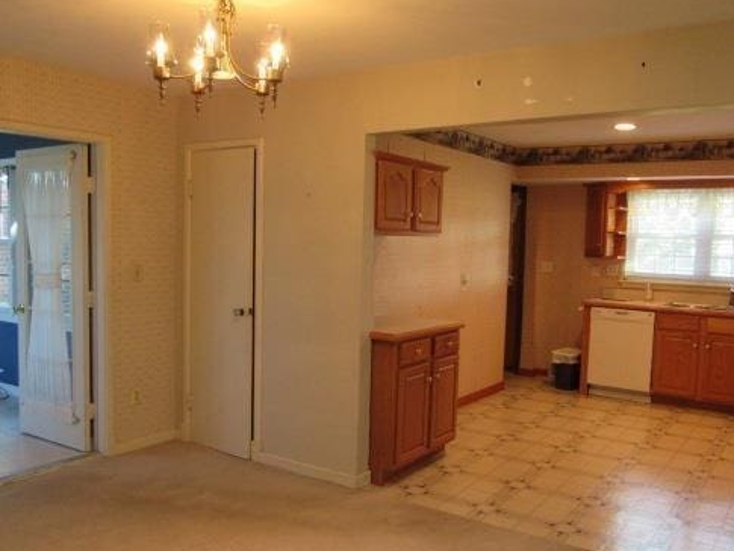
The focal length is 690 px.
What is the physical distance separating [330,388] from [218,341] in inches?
38.9

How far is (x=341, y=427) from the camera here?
407 cm

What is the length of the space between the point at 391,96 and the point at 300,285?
1249mm

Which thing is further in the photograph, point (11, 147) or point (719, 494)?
point (11, 147)

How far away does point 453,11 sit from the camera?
2858 millimetres

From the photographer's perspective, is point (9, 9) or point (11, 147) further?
point (11, 147)

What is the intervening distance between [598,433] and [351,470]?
7.36 feet

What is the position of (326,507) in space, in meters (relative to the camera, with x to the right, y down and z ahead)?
(-0.22, 1.26, 3.69)

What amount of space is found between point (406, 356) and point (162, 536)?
1633mm

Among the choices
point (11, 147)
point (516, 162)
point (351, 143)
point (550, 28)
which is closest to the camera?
point (550, 28)

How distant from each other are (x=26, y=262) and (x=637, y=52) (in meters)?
4.12

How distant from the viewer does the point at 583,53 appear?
3183 millimetres

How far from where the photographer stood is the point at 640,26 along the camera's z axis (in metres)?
2.95

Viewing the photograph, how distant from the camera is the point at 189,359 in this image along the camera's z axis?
4.84 meters

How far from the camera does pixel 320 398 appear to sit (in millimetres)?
4153

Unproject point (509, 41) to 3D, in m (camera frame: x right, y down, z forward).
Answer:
(0.68, -1.11, 3.26)

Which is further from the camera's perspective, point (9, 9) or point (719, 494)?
point (719, 494)

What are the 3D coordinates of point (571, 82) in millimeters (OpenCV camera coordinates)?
(962, -907, 3222)

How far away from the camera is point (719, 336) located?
5872mm

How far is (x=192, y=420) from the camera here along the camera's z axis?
485cm

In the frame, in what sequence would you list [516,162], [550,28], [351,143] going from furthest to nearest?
[516,162] > [351,143] > [550,28]

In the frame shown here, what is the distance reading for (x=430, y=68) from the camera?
12.1 ft

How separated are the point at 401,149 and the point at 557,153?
241 centimetres
